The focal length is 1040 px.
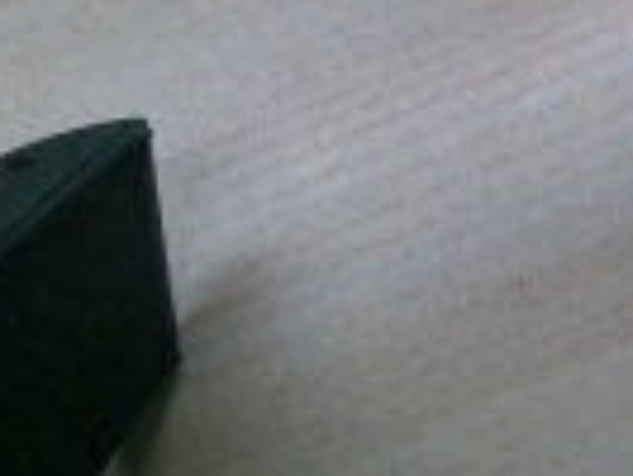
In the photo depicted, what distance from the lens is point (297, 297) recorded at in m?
0.108

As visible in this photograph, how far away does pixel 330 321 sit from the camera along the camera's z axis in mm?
106

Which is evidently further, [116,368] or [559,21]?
[559,21]

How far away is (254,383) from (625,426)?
0.036m

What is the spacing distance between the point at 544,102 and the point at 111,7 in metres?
0.051

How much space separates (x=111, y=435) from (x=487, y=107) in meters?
0.049

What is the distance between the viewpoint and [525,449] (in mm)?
98

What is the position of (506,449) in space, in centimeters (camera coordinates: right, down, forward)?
(1.8, 2.0, 9.8)

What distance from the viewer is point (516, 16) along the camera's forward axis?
0.112 m

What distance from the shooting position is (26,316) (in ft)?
0.246

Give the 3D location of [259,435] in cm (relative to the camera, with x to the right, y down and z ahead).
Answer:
(-0.5, 1.8, 10.4)

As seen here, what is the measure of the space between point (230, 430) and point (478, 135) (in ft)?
0.124

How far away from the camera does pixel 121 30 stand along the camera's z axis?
0.402 ft

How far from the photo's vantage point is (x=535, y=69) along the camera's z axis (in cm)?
11.0

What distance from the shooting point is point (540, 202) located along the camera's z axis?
105 millimetres

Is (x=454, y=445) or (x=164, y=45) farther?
(x=164, y=45)

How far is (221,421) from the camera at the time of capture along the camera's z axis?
105mm

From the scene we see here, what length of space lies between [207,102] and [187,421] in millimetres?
34

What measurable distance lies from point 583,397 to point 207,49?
5.6 cm

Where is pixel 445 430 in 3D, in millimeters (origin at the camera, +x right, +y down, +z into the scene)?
(12, 18, 100)
